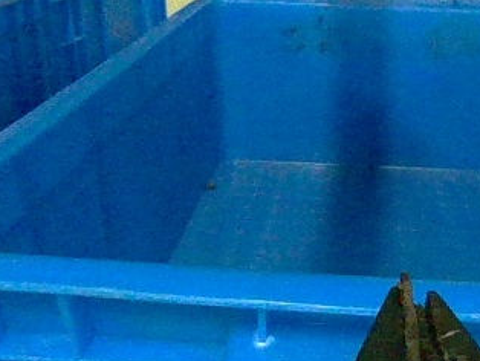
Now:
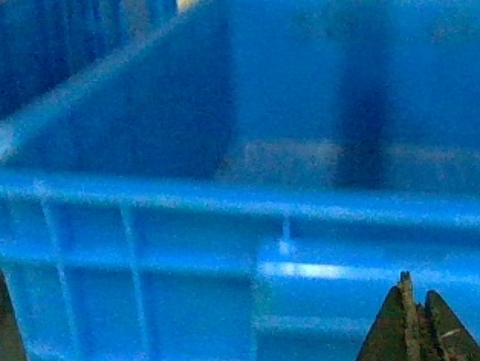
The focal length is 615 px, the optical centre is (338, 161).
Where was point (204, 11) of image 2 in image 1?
[186, 26]
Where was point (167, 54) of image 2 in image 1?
[142, 77]
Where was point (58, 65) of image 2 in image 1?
[34, 81]
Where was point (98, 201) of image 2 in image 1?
[29, 289]
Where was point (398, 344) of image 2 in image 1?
on the gripper
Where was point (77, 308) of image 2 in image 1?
out of view
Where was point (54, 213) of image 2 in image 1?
out of view
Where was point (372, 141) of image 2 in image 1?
[368, 161]
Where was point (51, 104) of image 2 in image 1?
out of view
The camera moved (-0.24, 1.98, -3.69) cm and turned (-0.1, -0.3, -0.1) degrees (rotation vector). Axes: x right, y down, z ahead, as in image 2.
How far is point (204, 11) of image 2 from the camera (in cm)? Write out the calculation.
Match in image 1: (186, 26)
Lens distortion: small
Without the rotation = (186, 26) rotated by (0.1, 0.3, 0.1) degrees = (190, 25)
Parallax in x = 190 - 204 = -14 px
Pixels from centre = 190 - 338 = -148 px
Depth = (focal length * move right - pixels from centre * move ahead) / parallax = (615 * (-0.24) - (-148) * (-3.69)) / (-14) = (-147.6 - 546.12) / (-14) = -693.72 / (-14) = 49.6 cm
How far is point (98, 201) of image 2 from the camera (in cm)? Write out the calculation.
Match in image 1: (29, 289)
Lens distortion: small
Without the rotation = (29, 289) rotated by (0.1, 0.3, 0.1) degrees = (33, 287)
Parallax in y = 287 - 201 = 86 px
Pixels from centre = 287 - 161 = 126 px
Depth = (focal length * move down - pixels from centre * move ahead) / parallax = (615 * 1.98 - 126 * (-3.69)) / 86 = (1217.7 - (-464.94)) / 86 = 1682.64 / 86 = 19.6 cm
